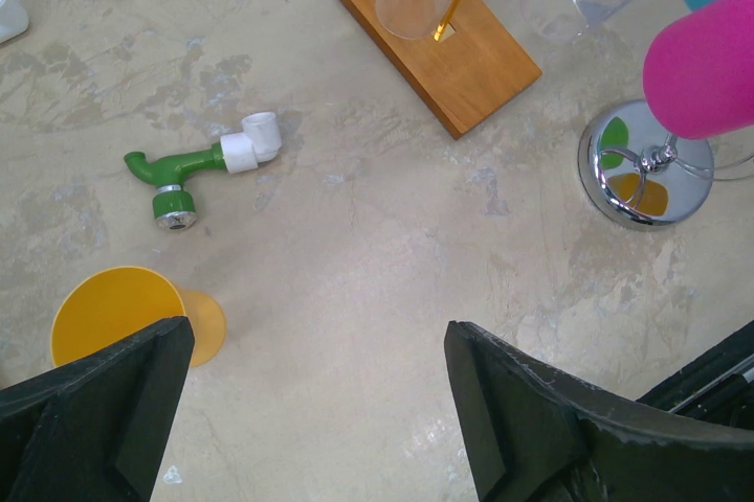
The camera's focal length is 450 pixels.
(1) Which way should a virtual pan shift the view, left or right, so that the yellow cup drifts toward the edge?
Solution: right
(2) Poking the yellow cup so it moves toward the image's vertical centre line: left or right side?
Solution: left
